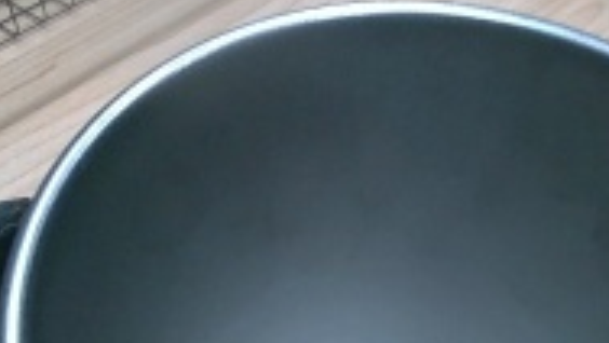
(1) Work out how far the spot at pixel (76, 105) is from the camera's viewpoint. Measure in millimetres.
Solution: 250
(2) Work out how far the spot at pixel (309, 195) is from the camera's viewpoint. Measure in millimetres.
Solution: 97
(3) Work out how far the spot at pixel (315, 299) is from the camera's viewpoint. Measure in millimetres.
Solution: 113
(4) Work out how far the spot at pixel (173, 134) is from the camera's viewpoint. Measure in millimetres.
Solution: 79
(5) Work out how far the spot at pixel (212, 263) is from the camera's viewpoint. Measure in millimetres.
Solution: 92
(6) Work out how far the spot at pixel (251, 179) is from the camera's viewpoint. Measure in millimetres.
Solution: 91
